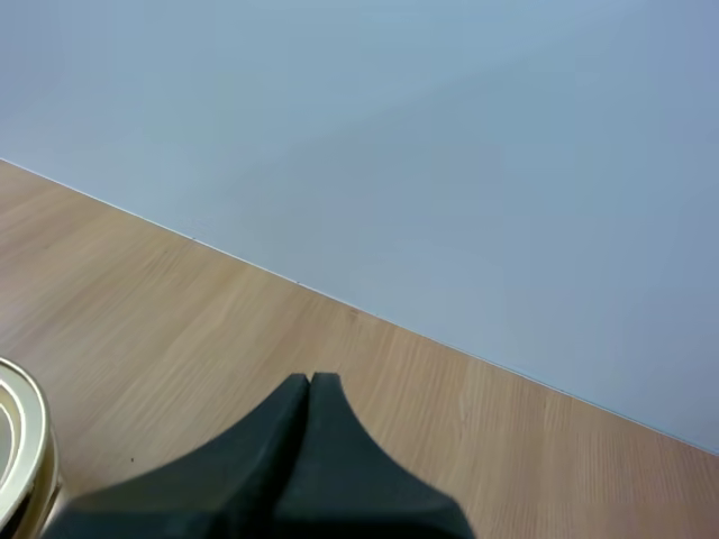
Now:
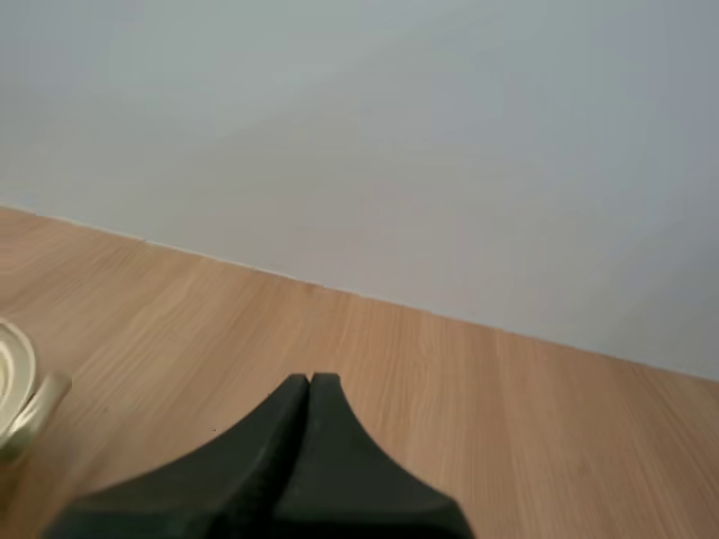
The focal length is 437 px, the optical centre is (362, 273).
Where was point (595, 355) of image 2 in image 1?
[662, 435]
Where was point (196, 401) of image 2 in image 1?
hidden
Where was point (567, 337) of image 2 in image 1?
[632, 410]
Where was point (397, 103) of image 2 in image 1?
[469, 146]
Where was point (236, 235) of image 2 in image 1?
[282, 250]
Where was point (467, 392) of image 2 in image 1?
[501, 473]
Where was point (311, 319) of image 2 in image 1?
[349, 357]
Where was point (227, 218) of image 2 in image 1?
[273, 233]
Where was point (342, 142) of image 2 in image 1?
[400, 178]
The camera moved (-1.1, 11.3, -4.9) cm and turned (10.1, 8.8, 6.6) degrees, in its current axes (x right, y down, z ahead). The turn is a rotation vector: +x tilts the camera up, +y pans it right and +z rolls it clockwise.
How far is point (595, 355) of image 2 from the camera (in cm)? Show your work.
Same point in image 1: (662, 435)
Lens distortion: small
Corrected for the turn = (662, 435) rotated by (-10.1, -8.8, -6.6) degrees = (610, 477)
Parallax in y = 477 − 355 = 122 px
Pixels from centre = 477 − 273 = 204 px
Depth = (focal length × move down − pixels from centre × move ahead) ÷ parallax = (437 × 11.3 − 204 × (-4.9)) ÷ 122 = (4938.1 − (-999.6)) ÷ 122 = 5937.7 ÷ 122 = 48.7 cm
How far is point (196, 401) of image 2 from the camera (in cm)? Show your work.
Same point in image 1: hidden, so can't triangulate
Estimated depth ≈ 33.4 cm
